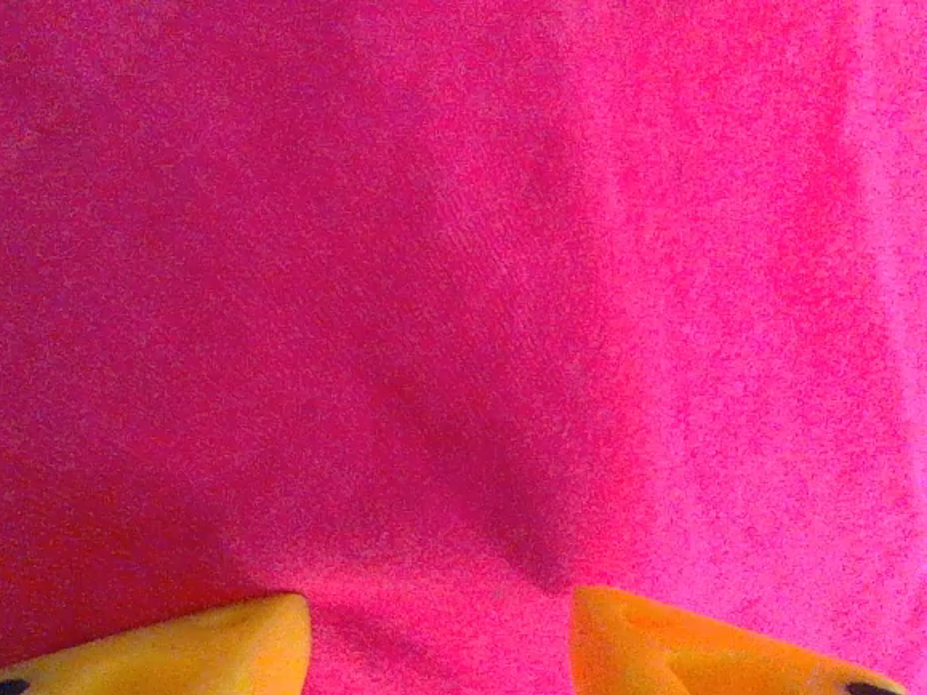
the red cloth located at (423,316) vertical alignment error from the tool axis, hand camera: up by 5 cm
